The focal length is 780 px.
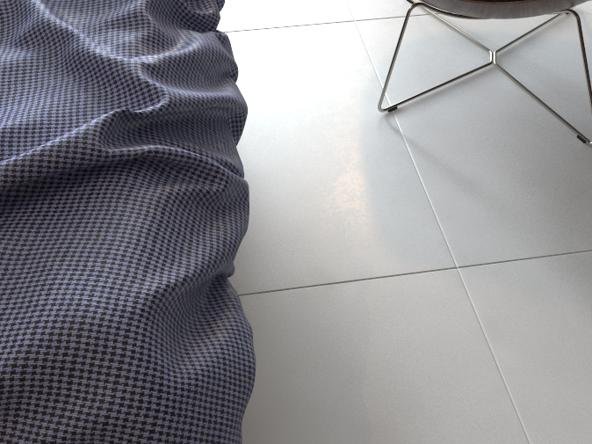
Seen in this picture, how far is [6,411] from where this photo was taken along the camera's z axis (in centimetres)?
100

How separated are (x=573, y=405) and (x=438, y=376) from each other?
26 centimetres

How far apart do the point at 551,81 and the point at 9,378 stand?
1802 mm

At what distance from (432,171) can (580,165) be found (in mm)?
386

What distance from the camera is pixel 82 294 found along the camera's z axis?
1041 millimetres

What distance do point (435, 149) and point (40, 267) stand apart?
1.24m

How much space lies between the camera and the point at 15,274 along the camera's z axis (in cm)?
109

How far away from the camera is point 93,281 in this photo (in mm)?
1058

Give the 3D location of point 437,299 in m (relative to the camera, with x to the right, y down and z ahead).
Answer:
(0.31, 0.17, 1.70)

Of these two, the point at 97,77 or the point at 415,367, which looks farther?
the point at 415,367

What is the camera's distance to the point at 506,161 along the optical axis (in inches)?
79.5

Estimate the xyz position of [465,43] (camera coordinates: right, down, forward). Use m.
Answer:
(0.54, -0.56, 2.41)

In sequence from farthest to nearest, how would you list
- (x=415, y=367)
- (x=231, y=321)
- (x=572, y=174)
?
(x=572, y=174)
(x=415, y=367)
(x=231, y=321)

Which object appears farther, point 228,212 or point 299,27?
point 299,27

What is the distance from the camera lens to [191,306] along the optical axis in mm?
1195

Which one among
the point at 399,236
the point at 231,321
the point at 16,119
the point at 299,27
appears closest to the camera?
the point at 231,321

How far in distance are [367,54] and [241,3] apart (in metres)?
0.51

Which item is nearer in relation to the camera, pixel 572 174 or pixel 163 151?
pixel 163 151

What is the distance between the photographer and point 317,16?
2.53 metres

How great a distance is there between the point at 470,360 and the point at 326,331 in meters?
0.30

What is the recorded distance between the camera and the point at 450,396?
5.05 feet

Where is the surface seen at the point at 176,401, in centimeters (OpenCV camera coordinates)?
(-15, 23, 103)

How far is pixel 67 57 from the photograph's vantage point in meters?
1.38
